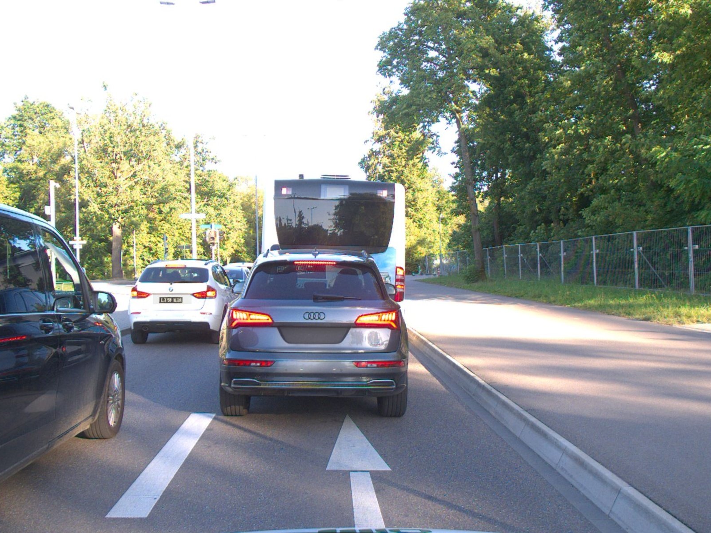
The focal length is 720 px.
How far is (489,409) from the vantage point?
7724 mm

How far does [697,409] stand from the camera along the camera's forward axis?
6531 mm

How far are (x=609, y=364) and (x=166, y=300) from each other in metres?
7.68

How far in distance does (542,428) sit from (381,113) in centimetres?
3810

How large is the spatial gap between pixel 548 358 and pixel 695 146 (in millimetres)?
11631

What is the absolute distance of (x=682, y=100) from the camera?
2290 cm

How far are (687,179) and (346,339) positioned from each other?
658 inches

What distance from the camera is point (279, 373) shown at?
253 inches

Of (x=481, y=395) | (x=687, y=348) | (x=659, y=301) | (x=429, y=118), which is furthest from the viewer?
(x=429, y=118)

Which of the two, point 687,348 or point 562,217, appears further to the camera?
point 562,217

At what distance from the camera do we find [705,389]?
24.7ft

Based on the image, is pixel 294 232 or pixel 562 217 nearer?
pixel 294 232

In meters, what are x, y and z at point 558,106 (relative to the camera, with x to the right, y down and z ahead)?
(9.52, -7.16, 33.91)

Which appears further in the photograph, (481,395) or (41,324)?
(481,395)

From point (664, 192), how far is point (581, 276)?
598 centimetres

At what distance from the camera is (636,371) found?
8739mm

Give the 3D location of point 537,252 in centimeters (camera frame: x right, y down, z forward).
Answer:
(909, -68, 3621)

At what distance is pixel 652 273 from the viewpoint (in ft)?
82.0

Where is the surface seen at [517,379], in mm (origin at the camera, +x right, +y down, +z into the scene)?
(1885, 1249, 8417)

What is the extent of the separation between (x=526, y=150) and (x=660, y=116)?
11616 mm

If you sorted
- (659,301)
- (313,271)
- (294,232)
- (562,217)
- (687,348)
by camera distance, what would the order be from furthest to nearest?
(562,217), (659,301), (294,232), (687,348), (313,271)

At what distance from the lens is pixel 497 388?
26.0ft

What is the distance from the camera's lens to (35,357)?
431 cm
